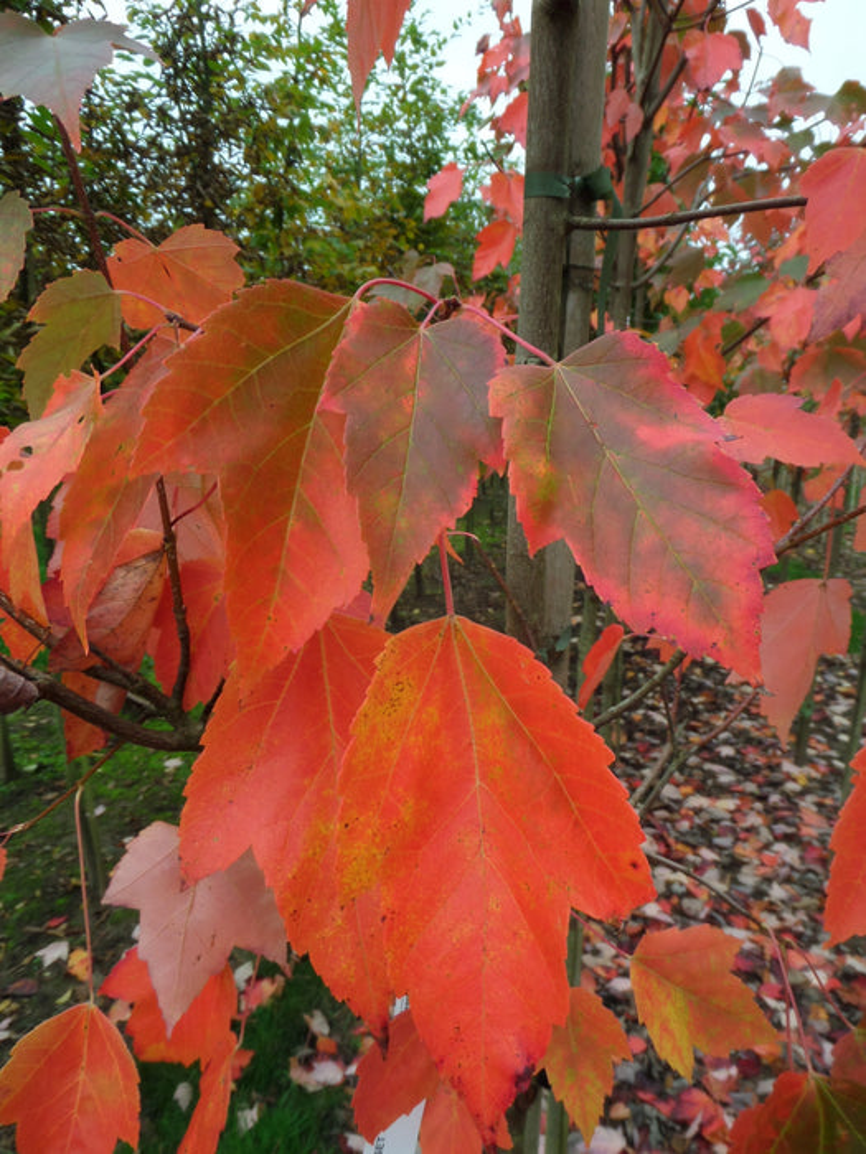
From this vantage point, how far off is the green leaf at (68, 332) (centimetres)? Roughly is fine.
22 centimeters.
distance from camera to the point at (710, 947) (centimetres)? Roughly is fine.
28 centimeters.
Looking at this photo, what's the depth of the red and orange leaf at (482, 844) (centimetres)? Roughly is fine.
15 centimeters.
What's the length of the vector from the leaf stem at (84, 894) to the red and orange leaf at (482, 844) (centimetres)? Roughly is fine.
12 centimeters.
